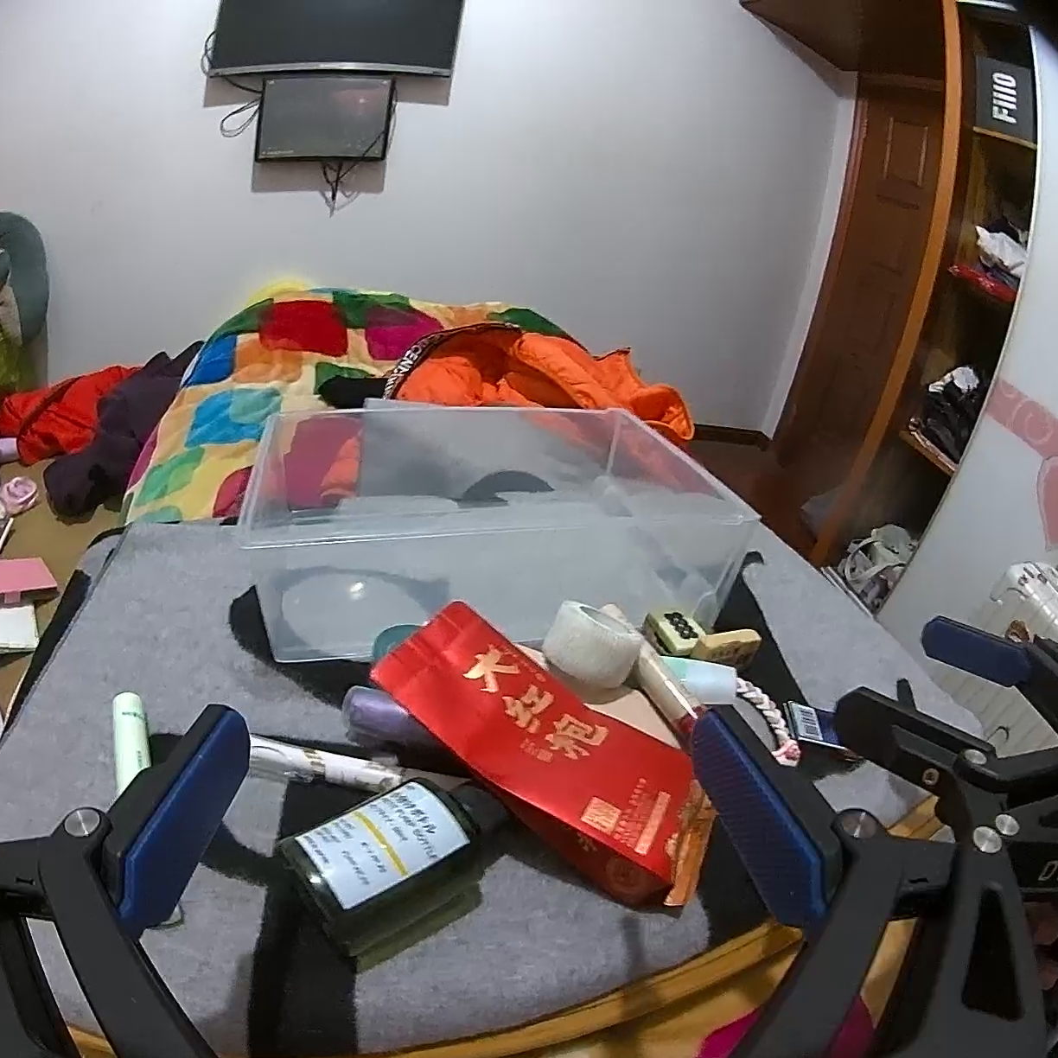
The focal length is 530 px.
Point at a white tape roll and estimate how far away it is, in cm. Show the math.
Position in the image: (588, 646)
Edge pixels: (550, 627), (633, 667)
Size in pixels = √((633 - 550)² + (667 - 627)²) = 92 px
Real size ≈ 4.0 cm
Depth = focal length · real size / size in pixels = 530 · 4.0 / 92 = 23.0 cm
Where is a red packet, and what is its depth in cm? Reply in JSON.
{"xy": [602, 790], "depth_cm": 16.1}
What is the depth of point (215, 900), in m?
0.137
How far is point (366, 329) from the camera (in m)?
0.848
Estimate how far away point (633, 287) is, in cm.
179.3
